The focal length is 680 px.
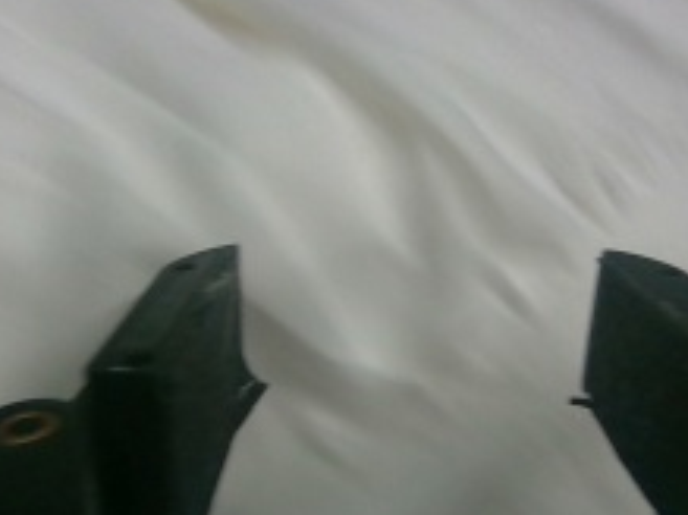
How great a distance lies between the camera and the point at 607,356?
0.097m

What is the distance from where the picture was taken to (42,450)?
6.5 cm

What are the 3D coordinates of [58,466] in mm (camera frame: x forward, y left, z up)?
(62, 26, -19)

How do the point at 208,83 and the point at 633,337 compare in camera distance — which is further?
the point at 208,83

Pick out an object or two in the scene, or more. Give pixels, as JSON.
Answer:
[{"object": "fabric", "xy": [381, 218]}]

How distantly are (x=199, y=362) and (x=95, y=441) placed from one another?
0.049 ft

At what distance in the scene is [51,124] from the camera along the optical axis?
19.6 cm

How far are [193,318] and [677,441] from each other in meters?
0.059

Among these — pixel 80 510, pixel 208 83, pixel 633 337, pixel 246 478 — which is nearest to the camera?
pixel 80 510

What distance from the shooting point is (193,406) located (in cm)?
8.0

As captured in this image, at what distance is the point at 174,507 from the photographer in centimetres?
7.5

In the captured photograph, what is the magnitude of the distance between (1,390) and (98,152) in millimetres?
75

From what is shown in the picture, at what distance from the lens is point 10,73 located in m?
0.203

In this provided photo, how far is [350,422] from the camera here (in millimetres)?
173

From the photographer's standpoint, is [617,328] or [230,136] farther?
[230,136]

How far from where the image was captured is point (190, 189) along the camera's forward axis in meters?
0.196

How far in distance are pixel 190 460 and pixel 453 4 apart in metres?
0.257

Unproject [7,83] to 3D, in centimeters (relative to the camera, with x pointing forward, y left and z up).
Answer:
(20.1, 9.8, 5.1)
